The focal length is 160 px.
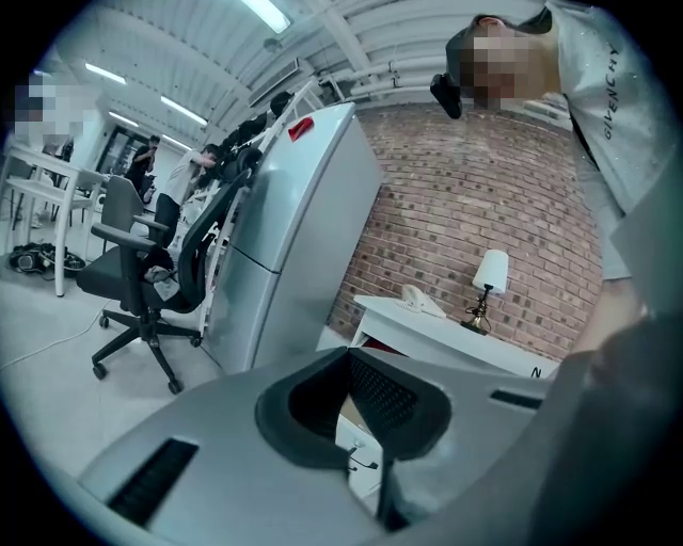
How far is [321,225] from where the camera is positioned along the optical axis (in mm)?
693

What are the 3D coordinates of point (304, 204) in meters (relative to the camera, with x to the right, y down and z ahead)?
(-0.145, -0.251, 0.575)

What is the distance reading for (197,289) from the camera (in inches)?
22.76

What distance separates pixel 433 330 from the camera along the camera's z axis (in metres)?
0.33

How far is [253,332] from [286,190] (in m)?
0.59

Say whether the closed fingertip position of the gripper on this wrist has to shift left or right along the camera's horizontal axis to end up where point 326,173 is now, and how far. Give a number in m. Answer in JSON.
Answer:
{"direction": "left", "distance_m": 0.079}

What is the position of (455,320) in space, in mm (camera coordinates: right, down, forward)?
(586, 264, 724)

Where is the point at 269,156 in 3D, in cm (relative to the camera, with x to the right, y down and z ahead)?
(-42.9, -66.7, 77.5)

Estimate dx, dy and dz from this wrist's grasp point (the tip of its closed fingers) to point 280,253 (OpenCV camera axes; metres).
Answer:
(-0.239, -0.116, 0.456)

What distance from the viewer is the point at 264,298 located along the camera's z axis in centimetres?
56.9

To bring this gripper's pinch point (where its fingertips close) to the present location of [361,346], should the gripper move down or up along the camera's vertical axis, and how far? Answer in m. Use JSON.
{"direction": "down", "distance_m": 0.163}

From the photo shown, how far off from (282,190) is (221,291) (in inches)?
24.86

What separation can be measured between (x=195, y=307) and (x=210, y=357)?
1.242 feet

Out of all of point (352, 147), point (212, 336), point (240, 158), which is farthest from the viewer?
point (212, 336)

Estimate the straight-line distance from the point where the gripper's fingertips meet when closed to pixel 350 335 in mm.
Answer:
961

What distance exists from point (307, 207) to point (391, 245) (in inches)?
22.96

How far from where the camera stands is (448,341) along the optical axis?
0.874 feet

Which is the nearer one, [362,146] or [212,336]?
[362,146]

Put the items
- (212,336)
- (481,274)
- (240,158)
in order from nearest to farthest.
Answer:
(240,158) < (481,274) < (212,336)

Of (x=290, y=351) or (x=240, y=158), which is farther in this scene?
(x=290, y=351)

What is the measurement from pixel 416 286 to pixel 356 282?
0.37 meters

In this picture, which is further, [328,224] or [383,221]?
[383,221]

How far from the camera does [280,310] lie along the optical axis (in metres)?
0.66

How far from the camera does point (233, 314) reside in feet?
2.16

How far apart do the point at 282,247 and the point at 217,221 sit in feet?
1.95

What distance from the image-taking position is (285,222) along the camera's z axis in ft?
1.85

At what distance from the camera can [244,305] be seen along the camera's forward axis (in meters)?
0.61
